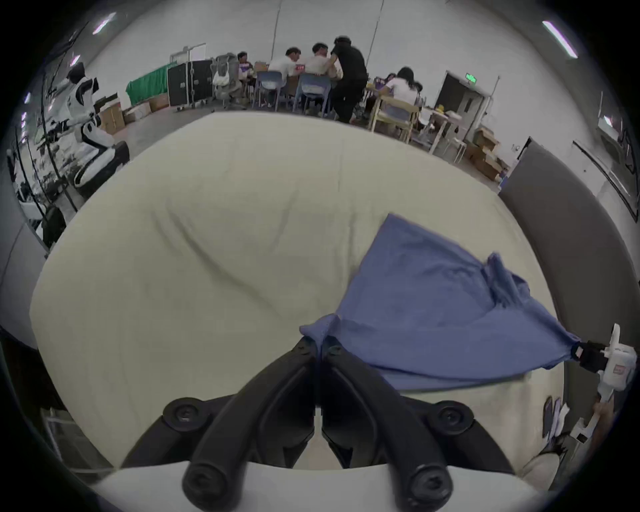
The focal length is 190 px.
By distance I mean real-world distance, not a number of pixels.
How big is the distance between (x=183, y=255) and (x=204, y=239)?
4.9cm

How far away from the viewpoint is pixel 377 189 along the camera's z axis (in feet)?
1.582

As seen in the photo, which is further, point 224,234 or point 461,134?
point 461,134

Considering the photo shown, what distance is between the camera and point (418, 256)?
0.348 meters

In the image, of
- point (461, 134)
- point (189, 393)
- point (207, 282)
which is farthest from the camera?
point (461, 134)

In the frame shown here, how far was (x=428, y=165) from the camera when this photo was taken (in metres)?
0.743

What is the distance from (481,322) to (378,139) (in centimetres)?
91.9

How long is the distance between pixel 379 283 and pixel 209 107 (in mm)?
5018

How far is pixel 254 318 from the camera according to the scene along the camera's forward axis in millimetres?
240

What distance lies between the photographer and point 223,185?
0.395m

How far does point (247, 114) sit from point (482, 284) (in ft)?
4.269

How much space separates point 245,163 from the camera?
18.39 inches

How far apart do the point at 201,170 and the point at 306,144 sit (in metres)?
0.369

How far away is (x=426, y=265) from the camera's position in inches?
13.26

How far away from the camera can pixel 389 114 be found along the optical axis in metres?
1.918

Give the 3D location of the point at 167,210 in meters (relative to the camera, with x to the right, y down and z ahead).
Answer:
(-0.343, -0.105, 0.327)

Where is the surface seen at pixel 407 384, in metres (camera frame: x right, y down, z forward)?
(0.094, 0.138, 0.160)

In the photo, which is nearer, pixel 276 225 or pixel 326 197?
pixel 276 225

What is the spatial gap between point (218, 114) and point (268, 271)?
3.969ft

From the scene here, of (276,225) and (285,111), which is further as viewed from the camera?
(285,111)

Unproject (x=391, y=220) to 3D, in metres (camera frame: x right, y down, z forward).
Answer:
(0.157, -0.081, 0.398)

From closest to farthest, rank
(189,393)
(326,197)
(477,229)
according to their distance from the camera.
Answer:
(189,393) → (326,197) → (477,229)

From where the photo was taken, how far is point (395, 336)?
0.193m
